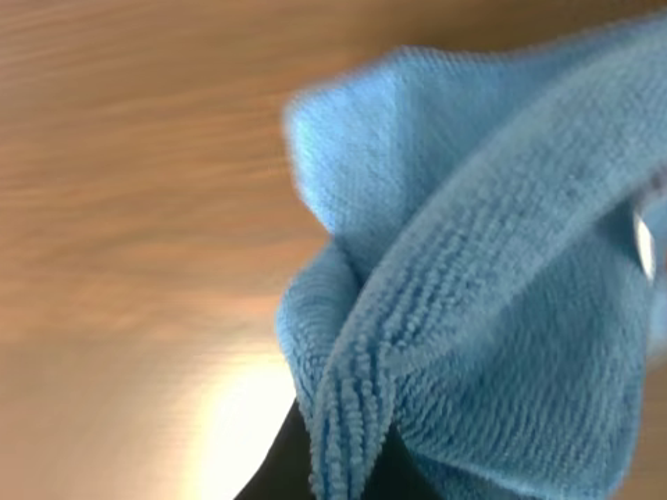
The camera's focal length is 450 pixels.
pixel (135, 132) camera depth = 236 millimeters.
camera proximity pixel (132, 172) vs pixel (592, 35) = Pixel (592, 35).
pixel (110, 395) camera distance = 253 millimeters.
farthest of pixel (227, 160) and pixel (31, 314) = Pixel (31, 314).
